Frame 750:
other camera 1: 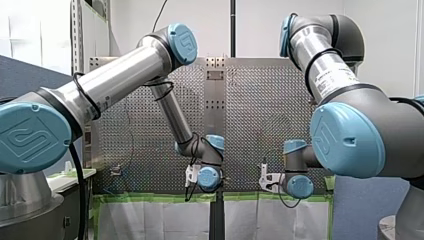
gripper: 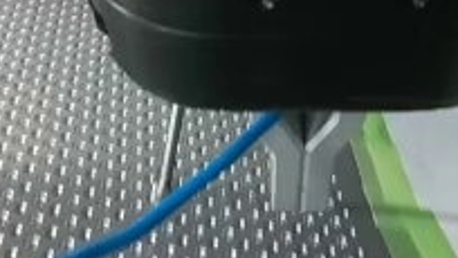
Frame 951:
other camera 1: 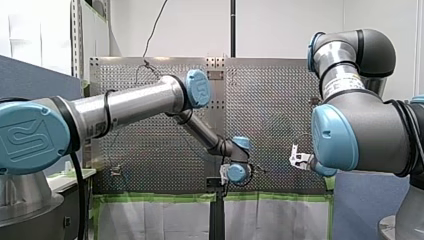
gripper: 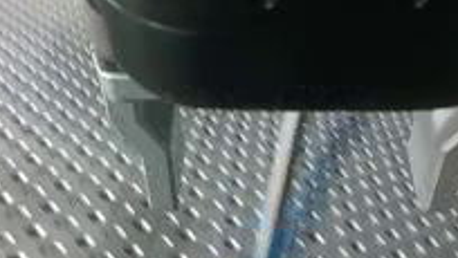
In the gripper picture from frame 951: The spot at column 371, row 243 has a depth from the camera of 12.7 inches.
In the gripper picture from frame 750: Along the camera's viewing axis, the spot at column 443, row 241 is 19.0 inches out.
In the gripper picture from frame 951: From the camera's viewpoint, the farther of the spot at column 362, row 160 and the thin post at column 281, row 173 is the spot at column 362, row 160.
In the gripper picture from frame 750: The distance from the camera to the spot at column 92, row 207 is 17.3 inches.
